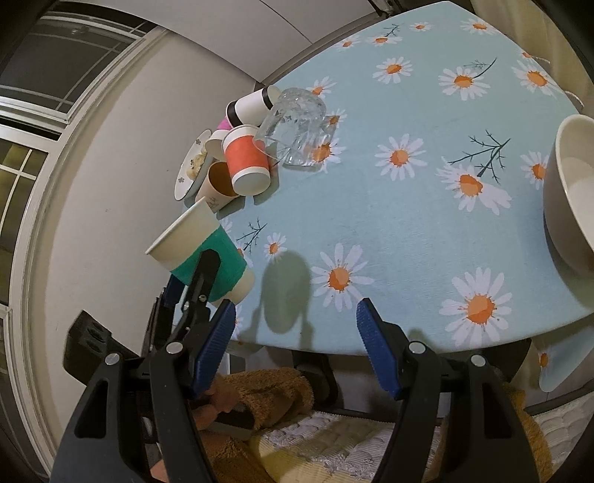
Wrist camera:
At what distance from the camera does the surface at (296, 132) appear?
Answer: 27.3 centimeters.
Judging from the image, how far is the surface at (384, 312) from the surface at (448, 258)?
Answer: 7.1 centimeters or so.
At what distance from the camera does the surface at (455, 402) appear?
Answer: About 5.2 centimeters.
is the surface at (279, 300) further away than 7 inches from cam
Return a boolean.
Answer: true
